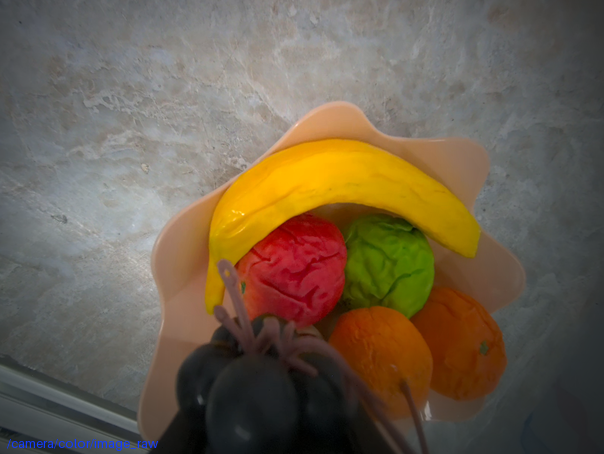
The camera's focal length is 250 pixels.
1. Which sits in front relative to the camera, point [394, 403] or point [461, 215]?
Point [394, 403] is nearer the lens.
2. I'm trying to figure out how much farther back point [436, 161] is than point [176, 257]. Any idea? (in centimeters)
Something like 4.7 cm.
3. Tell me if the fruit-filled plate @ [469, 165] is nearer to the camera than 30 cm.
Yes.
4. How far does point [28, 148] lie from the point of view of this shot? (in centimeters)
Roughly 13.4 cm.
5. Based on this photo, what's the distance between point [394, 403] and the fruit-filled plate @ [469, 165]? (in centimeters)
Somewhere around 13.2 cm.
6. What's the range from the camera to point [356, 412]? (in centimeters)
Depth: 6.8 cm.
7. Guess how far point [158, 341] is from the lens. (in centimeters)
The depth is 13.0 cm.
